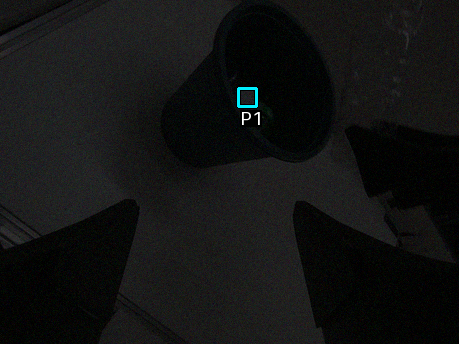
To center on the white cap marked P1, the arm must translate right.
